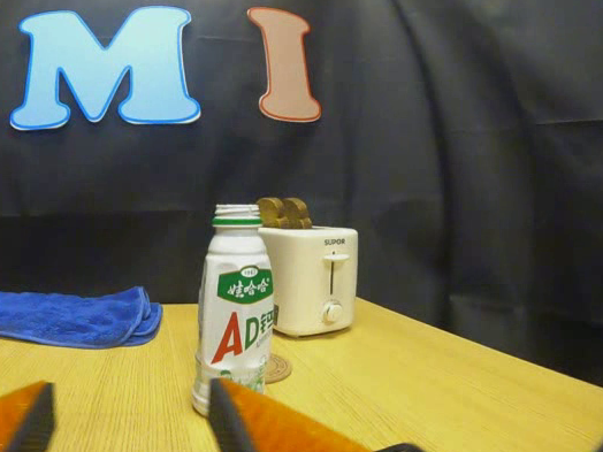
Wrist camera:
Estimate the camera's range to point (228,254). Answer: 25.9 centimetres
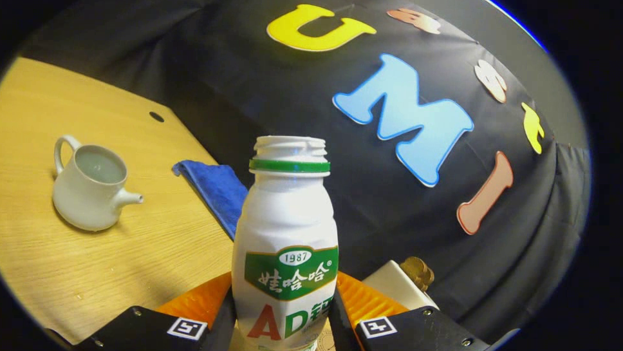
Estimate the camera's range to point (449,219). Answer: 45.5 centimetres
